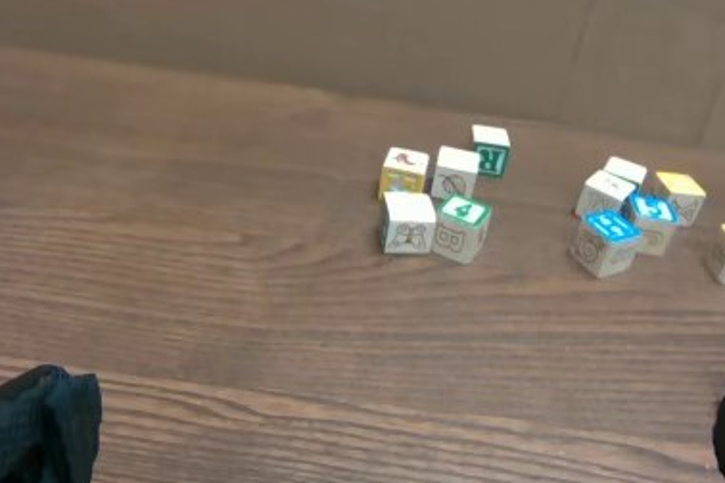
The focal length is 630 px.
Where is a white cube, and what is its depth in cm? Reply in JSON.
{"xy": [409, 217], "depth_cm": 39.2}
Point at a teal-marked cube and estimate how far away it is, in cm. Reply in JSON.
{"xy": [490, 137], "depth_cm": 50.5}
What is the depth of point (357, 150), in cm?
51.9
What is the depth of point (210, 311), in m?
0.34
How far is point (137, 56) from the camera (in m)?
0.64
